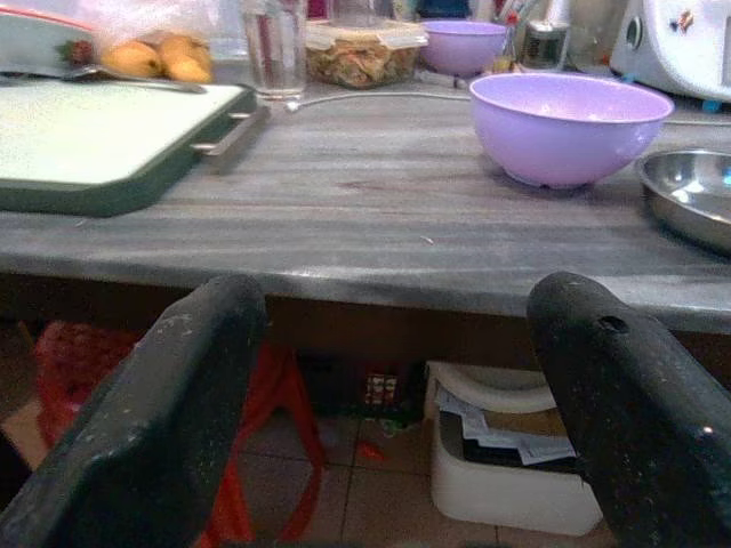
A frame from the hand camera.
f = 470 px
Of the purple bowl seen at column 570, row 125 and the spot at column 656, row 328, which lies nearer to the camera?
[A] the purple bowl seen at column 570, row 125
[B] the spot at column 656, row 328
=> B
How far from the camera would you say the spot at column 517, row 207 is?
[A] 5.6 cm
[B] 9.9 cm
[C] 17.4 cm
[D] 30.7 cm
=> D
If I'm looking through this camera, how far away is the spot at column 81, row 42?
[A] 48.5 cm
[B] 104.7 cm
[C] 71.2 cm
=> A
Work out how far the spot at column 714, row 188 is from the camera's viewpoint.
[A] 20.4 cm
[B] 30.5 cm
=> B
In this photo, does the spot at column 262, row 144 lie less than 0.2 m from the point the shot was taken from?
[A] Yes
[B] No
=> B
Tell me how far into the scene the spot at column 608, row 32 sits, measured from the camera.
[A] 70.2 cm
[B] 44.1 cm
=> A
